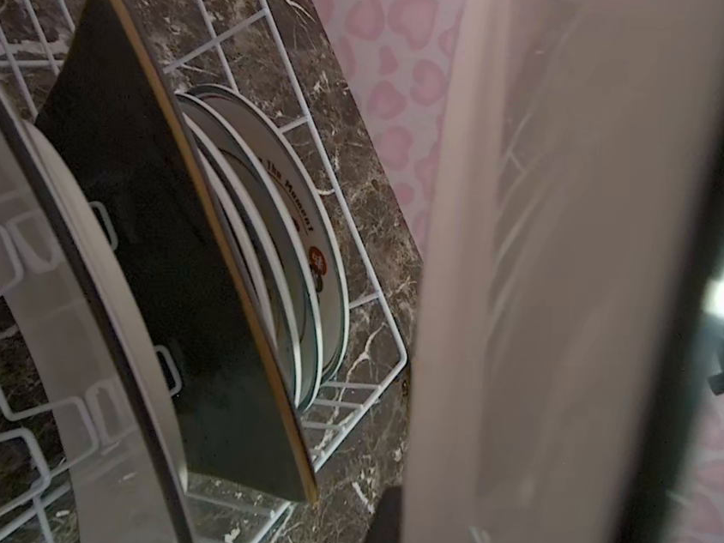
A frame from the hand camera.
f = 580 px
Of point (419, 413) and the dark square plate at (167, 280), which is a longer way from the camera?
dark square plate at (167, 280)
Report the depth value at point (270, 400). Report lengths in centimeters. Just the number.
22.8
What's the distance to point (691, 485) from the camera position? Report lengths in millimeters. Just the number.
822
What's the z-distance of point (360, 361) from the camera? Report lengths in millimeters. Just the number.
630
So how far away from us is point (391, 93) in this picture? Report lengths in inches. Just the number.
32.2
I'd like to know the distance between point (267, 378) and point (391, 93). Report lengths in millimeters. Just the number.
661
